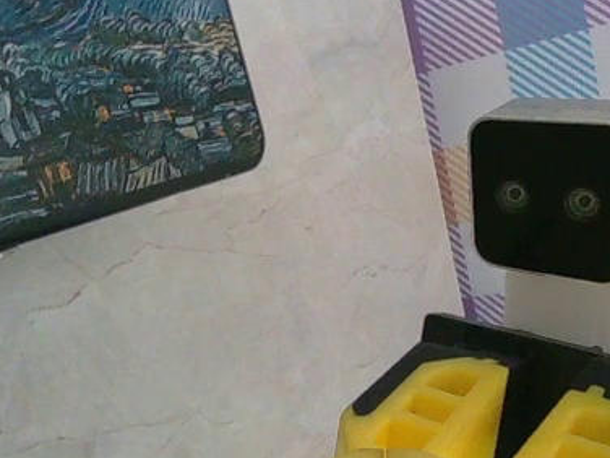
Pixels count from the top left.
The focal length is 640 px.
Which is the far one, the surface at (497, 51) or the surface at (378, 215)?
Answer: The surface at (497, 51).
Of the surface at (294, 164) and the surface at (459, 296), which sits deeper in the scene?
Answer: The surface at (459, 296).
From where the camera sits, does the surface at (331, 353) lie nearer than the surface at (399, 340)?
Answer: Yes.
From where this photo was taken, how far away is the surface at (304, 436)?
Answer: 39.3 cm.
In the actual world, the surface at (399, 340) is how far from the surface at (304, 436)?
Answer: 15.7 cm.
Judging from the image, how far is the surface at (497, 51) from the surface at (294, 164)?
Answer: 34.9 cm.
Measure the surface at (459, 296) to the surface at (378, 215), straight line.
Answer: 18.8 cm.
